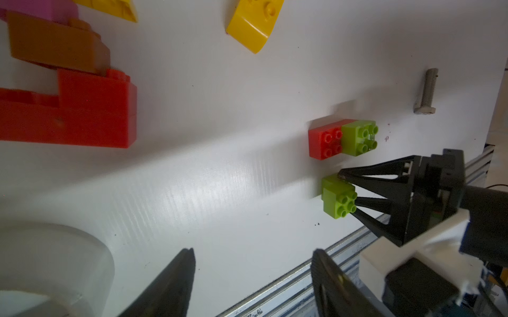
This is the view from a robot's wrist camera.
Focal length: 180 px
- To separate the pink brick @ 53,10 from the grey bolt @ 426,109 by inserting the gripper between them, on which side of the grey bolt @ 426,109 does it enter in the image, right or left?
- Left.
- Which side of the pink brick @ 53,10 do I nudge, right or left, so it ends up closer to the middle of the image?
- Left.
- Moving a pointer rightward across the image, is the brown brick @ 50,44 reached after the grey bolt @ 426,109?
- No.
